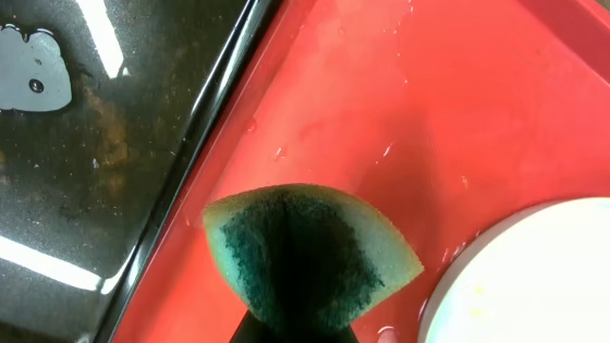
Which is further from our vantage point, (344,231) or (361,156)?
(361,156)

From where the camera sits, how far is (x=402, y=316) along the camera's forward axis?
0.216 metres

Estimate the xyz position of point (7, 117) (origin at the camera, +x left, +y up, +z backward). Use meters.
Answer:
(0.132, 0.024, -0.152)

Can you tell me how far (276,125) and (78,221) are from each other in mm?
106

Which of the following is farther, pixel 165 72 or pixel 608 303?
pixel 608 303

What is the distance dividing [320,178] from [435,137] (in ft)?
0.220

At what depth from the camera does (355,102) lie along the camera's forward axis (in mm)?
183

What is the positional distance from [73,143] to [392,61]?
0.521ft

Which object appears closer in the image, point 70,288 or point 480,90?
point 70,288

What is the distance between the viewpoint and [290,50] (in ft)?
0.561

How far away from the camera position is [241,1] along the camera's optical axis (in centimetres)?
16.1

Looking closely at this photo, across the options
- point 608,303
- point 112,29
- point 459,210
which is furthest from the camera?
point 608,303

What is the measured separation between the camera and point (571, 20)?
0.616 ft

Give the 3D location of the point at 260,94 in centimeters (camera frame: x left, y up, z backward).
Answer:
(2.1, 3.7, -17.2)

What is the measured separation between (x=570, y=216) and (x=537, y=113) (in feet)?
0.241

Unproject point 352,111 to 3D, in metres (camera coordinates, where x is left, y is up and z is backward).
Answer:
(-0.024, 0.031, -0.183)

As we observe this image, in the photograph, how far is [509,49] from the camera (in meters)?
0.193

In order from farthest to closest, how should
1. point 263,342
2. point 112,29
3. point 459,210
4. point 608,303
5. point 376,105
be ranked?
1. point 608,303
2. point 459,210
3. point 376,105
4. point 112,29
5. point 263,342

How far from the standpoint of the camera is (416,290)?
0.214 meters

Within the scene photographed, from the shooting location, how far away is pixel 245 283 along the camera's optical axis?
6.6cm

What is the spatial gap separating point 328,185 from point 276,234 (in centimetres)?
12.1

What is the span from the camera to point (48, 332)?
17.5 cm

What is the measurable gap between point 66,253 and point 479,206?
225 millimetres
